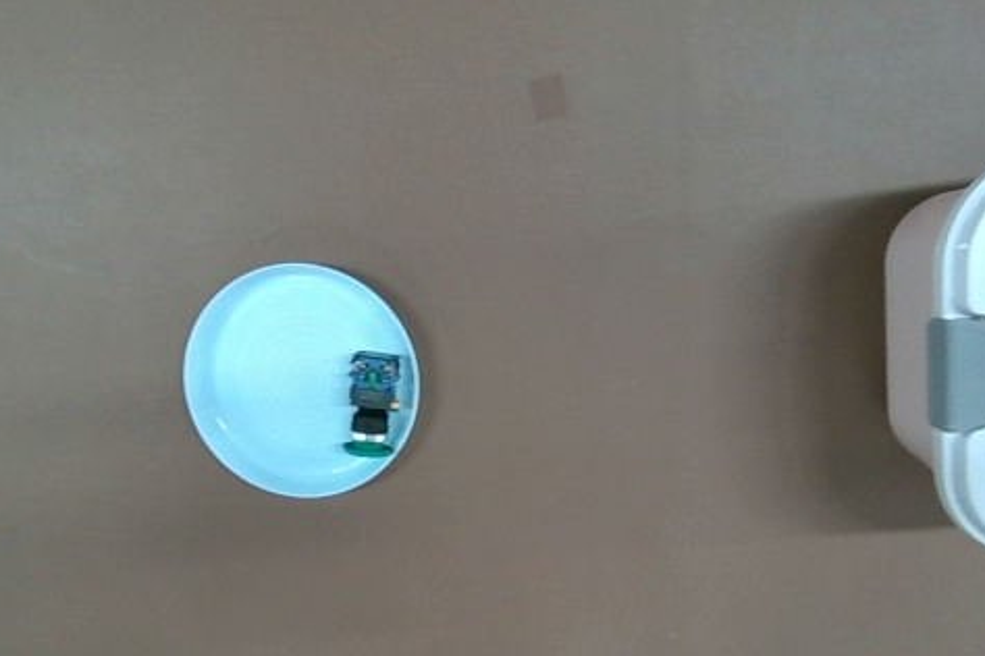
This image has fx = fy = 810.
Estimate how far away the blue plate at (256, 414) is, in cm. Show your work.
Real size ~ 18.5 cm
Edges: (183, 380), (420, 380)
Size in pixels = 420 - 183 = 237 px
Depth = focal length * real size / size in pixels = 810 * 18.5 / 237 = 63.2 cm
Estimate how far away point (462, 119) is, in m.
0.579
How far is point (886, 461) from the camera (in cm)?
60.2
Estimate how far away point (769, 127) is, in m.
0.560
